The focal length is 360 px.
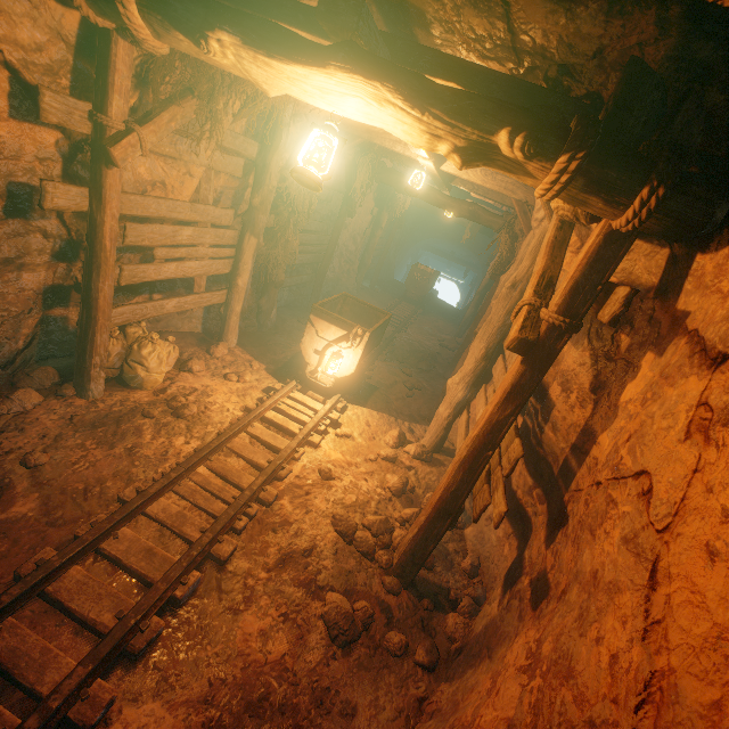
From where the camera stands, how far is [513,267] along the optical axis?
5.94 m

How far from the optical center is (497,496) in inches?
106

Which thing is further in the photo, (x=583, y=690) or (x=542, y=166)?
(x=542, y=166)

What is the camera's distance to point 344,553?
3.69m

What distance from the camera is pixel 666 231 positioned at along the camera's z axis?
2078mm

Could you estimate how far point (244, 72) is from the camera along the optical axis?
2.54 metres

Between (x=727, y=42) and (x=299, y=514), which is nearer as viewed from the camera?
(x=727, y=42)

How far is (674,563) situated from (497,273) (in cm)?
764

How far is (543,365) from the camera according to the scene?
2.65 metres

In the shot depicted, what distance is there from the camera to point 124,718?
2.25 metres

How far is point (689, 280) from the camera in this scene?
2246 mm

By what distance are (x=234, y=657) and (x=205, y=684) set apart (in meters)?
0.25

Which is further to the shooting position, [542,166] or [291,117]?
[291,117]

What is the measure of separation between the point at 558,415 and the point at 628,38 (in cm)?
267

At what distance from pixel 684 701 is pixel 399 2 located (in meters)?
3.92

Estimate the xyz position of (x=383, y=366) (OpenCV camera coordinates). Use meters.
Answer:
(0.43, 0.04, 8.29)

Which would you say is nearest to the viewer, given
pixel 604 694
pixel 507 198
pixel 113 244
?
pixel 604 694

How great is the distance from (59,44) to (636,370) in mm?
5168

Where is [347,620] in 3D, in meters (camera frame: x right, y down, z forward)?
(-0.14, 2.16, 3.07)

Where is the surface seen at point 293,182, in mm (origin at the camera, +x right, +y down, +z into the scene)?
(-1239, -3162, 6344)

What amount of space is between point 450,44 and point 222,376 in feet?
16.6

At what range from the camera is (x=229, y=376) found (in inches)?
232

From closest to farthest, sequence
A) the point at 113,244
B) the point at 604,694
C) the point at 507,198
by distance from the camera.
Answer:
the point at 604,694 → the point at 113,244 → the point at 507,198
